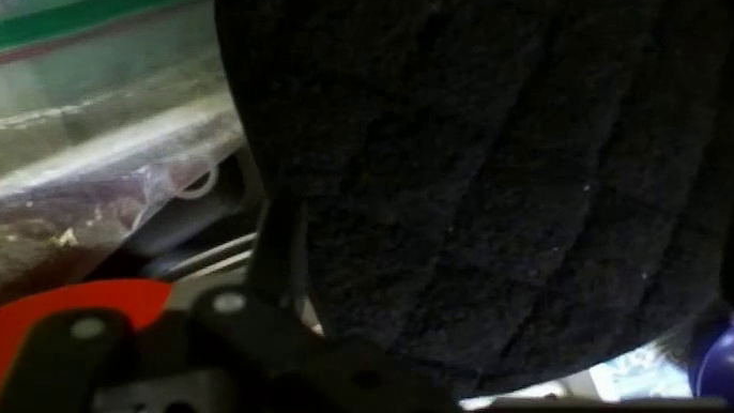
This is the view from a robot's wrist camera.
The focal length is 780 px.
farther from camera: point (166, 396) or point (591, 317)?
point (591, 317)
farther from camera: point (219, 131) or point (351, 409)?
point (219, 131)
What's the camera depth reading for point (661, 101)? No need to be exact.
230 mm
